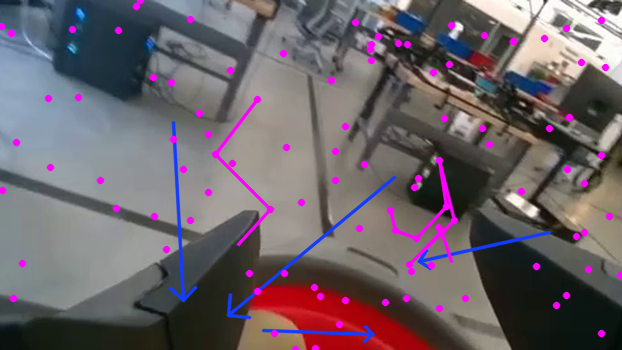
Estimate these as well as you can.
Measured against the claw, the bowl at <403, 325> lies right.
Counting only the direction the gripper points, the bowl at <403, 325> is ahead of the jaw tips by 8 cm.
